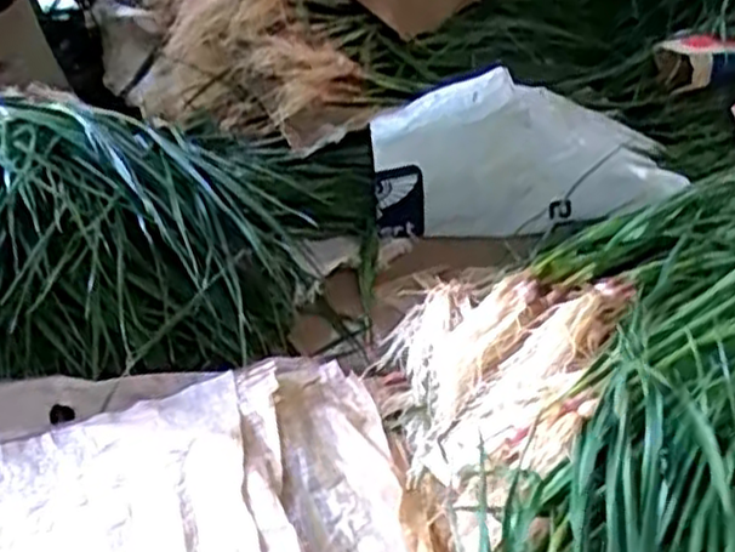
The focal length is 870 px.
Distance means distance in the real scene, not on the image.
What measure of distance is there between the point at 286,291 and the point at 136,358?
0.265 m

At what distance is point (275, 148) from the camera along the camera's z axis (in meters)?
1.290

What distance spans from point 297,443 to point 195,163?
553 mm

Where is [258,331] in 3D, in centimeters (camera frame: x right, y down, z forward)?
(-13.5, 7.0, 109.4)

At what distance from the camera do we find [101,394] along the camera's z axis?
0.955 metres

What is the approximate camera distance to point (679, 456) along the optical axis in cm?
56.2

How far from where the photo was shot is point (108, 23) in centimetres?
167.0

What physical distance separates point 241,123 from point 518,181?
0.433m

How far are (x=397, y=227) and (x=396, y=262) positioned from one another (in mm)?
56

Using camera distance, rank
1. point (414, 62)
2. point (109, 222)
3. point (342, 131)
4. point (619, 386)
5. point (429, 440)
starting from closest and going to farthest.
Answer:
point (619, 386)
point (429, 440)
point (109, 222)
point (342, 131)
point (414, 62)

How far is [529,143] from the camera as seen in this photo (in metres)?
1.280

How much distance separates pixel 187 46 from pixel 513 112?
1.824 feet

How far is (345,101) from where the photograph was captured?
131.6 cm

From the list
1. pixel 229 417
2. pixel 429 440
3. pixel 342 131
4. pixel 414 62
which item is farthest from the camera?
pixel 414 62

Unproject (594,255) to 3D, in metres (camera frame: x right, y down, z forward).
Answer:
(0.235, -0.021, 0.901)

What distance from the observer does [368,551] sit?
28.80 inches

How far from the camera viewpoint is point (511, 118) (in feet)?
4.188

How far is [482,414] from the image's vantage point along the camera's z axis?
29.04 inches

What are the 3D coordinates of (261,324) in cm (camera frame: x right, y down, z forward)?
(-13.2, 6.0, 109.4)

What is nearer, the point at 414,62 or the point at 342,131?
the point at 342,131

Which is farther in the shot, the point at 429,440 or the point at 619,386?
the point at 429,440

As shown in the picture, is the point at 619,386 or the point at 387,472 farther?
the point at 387,472

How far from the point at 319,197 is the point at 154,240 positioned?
30.5cm
